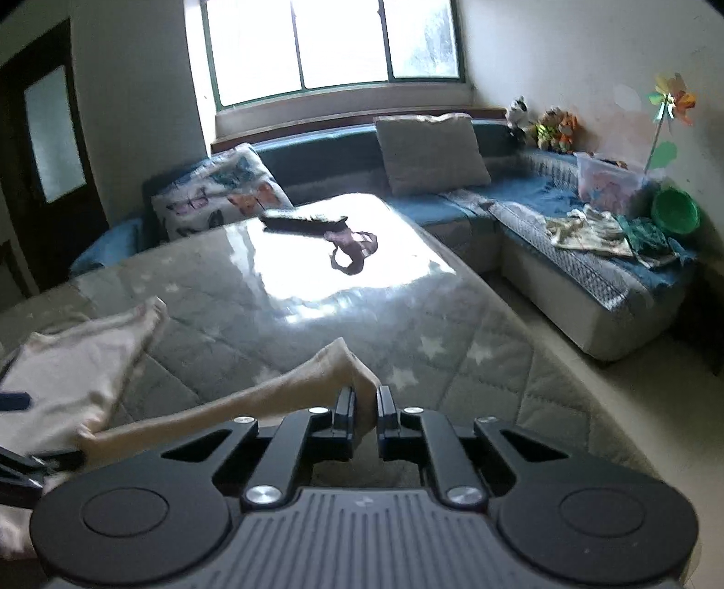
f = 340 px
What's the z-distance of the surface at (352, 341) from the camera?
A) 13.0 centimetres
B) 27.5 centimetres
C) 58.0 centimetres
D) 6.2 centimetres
B
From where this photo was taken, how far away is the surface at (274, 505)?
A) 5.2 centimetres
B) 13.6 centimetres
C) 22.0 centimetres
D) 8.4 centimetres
A
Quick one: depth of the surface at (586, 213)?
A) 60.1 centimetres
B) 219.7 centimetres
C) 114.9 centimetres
C
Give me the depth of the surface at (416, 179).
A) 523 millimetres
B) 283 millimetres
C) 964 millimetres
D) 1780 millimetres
D
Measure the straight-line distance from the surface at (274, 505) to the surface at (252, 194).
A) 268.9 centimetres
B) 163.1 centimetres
B
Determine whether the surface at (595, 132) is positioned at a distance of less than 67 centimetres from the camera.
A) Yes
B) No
B
